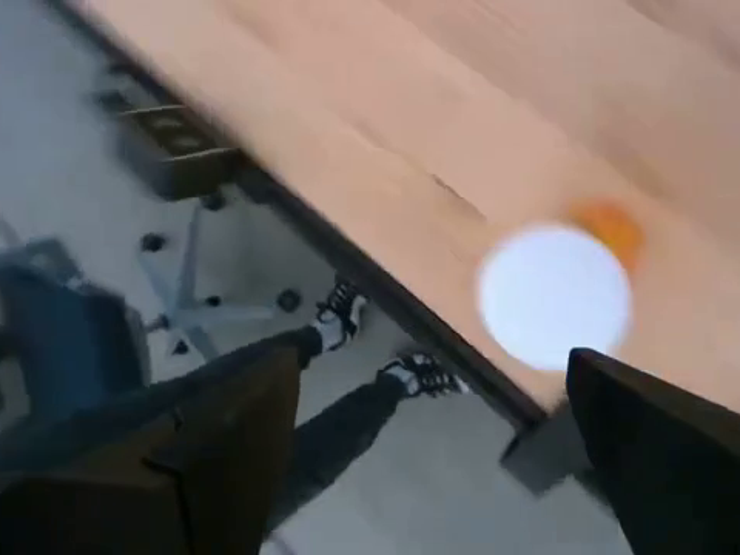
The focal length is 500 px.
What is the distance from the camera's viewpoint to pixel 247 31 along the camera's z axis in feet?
0.828

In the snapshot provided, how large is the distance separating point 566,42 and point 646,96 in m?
0.034

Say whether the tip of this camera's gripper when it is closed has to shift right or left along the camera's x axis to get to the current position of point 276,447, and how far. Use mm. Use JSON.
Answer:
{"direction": "left", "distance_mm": 32}

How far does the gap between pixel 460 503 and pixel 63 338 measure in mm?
1097

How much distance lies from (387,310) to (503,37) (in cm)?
13.6

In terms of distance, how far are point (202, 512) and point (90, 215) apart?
6.882 ft

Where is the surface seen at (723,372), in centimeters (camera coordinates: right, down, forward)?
(13.3, 3.6, 17.9)

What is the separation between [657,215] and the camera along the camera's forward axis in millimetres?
176

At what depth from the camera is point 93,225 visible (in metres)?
1.897

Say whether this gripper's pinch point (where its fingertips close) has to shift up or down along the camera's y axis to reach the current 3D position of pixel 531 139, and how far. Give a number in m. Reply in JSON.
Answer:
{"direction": "up", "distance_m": 0.073}

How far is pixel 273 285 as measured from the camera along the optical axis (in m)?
1.482

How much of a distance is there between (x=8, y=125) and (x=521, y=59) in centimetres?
238.3

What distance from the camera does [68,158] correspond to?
184.9 cm

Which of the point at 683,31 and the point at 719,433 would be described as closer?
the point at 719,433

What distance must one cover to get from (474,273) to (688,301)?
0.279 feet

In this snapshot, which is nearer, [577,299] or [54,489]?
[54,489]

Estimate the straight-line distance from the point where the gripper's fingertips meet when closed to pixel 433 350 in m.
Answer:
0.143

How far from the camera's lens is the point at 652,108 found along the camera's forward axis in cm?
16.7

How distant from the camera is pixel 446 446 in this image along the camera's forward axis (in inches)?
51.82

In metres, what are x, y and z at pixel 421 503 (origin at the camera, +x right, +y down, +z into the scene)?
(0.151, 0.655, 1.430)

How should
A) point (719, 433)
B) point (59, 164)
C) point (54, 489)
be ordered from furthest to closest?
point (59, 164)
point (719, 433)
point (54, 489)

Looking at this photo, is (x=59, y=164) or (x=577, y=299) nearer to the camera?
(x=577, y=299)

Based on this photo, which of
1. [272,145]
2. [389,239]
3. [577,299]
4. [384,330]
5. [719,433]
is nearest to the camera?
[719,433]

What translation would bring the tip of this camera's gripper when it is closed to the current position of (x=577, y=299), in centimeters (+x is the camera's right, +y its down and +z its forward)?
(4.4, -1.3, 3.1)

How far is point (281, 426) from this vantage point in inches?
3.64

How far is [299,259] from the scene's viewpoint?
4.565 ft

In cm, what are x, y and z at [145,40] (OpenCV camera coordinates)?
(-13.0, -13.8, 29.6)
